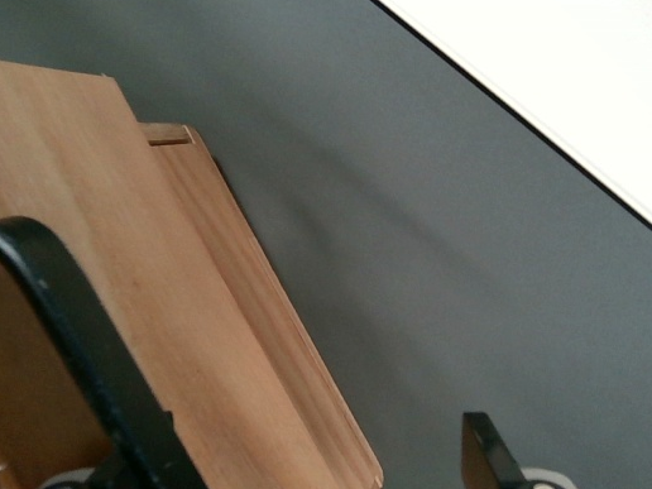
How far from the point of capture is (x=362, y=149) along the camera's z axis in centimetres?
36.0

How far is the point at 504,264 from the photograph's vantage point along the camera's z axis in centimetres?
34.4

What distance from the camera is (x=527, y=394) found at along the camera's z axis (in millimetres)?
359

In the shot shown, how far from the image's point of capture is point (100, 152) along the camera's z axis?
0.193m

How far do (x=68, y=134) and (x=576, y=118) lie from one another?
287 mm

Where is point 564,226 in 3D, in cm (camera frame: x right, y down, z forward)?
(16.2, -1.2, 32.4)

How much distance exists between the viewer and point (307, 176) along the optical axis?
14.92 inches

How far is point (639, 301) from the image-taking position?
12.55 inches

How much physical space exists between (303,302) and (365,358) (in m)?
0.068

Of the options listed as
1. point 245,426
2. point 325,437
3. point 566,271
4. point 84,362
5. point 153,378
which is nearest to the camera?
point 84,362

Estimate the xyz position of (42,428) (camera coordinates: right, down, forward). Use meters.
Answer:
(-0.077, 0.050, 0.132)

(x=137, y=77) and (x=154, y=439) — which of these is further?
(x=137, y=77)

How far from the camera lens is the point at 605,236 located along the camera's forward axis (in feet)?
1.041

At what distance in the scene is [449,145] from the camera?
1.111ft

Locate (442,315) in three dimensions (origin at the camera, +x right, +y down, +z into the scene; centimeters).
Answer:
(8.9, 5.4, 36.7)

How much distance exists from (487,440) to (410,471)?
32.7 cm

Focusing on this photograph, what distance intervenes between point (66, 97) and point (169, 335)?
0.099 metres

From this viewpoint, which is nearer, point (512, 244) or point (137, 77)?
point (512, 244)

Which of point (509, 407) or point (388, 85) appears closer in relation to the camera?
point (388, 85)

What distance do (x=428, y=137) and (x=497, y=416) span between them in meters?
0.220

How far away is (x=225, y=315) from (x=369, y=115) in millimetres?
199

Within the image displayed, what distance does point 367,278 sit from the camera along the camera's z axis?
38.1cm

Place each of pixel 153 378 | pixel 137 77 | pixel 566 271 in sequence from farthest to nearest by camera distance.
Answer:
pixel 137 77 → pixel 566 271 → pixel 153 378
